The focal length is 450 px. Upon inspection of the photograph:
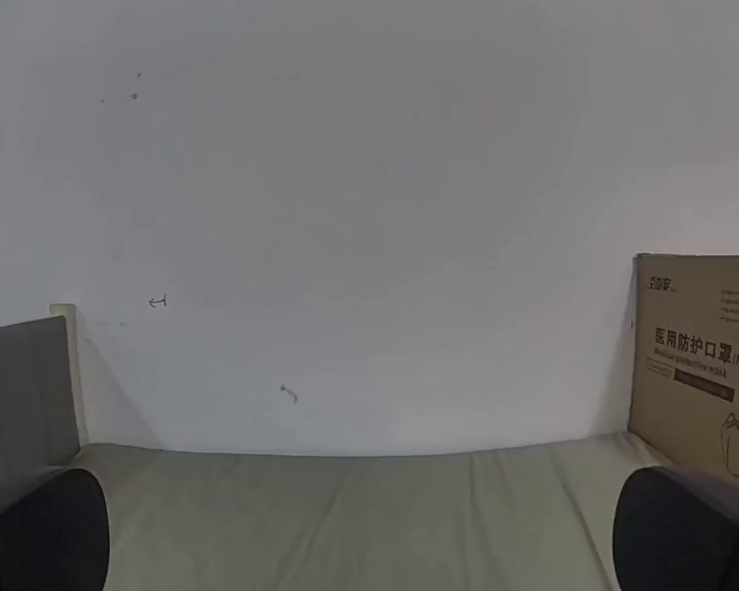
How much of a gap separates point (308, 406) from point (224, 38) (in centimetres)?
97.4

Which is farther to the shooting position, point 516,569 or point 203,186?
point 203,186

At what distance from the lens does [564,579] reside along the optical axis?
1.872 feet

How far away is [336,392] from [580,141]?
0.898 metres

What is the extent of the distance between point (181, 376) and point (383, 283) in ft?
1.844

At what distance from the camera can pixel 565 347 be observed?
110.6 centimetres

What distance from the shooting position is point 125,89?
1013 millimetres

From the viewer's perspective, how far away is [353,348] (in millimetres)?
1087

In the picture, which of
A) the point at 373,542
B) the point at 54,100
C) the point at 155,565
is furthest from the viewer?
the point at 54,100

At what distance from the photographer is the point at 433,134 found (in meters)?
1.049

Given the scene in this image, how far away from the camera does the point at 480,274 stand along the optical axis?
42.61 inches

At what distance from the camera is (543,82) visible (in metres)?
1.042

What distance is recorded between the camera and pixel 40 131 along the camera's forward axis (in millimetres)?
1014

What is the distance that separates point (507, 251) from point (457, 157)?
26.2 cm

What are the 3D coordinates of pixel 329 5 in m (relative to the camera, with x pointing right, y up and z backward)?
(-0.103, 0.751, -1.012)

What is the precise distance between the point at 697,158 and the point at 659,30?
411 millimetres

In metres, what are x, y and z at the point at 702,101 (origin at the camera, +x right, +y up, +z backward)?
(1.028, 0.566, -1.050)

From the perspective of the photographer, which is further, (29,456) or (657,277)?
(657,277)

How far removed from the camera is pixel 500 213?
3.512 feet

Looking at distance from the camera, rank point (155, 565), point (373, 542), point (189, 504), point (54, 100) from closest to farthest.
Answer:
1. point (155, 565)
2. point (373, 542)
3. point (189, 504)
4. point (54, 100)

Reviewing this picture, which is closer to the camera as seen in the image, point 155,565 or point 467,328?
point 155,565

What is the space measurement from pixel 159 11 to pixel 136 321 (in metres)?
0.856

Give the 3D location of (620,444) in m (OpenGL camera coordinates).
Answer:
(0.652, -0.402, -1.037)
